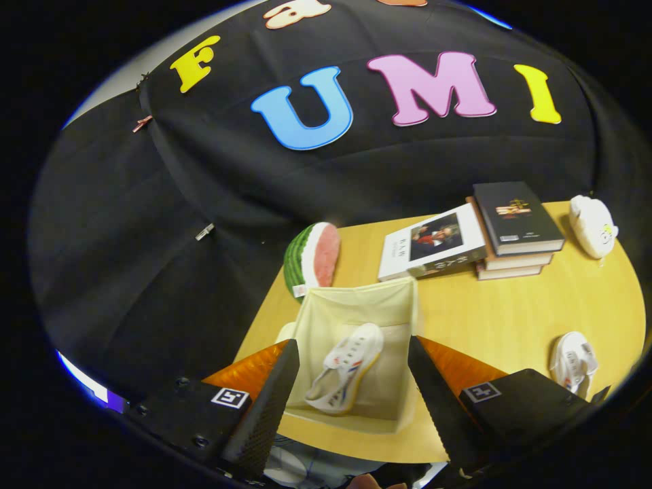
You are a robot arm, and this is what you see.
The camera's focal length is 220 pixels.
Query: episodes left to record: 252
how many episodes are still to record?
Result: There are 252 episodes left to record.
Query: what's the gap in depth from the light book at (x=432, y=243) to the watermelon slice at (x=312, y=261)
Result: About 0.105 meters.
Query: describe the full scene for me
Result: A light wood table with a rounded edge stands in front of a black cloth backdrop with colourful letters on it. On the table are a cream bin with a white shoe inside, a watermelon-shaped plush, some books, a white plush toy and another white shoe. Two black and orange gripper fingers reach in from the bottom.
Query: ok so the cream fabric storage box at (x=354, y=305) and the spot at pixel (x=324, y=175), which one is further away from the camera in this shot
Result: The spot at pixel (x=324, y=175).
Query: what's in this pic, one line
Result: A gripper over a wooden table holding a cream bin with a shoe in it, some books, plush toys and another shoe, with a black lettered backdrop behind.
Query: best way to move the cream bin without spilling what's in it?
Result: Grip it firmly and keep it level.
